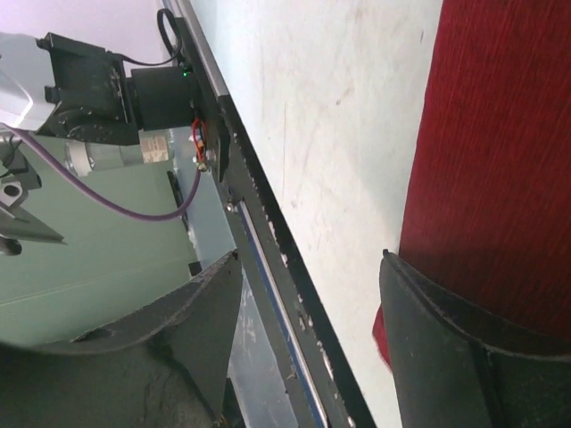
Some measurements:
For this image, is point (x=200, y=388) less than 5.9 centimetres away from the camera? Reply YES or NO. NO
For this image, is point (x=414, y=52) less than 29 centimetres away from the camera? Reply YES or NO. YES
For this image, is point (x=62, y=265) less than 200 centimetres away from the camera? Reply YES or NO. YES
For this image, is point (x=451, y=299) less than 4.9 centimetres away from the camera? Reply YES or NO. NO
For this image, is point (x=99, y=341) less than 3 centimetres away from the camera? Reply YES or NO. NO
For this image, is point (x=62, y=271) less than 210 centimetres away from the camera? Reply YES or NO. YES
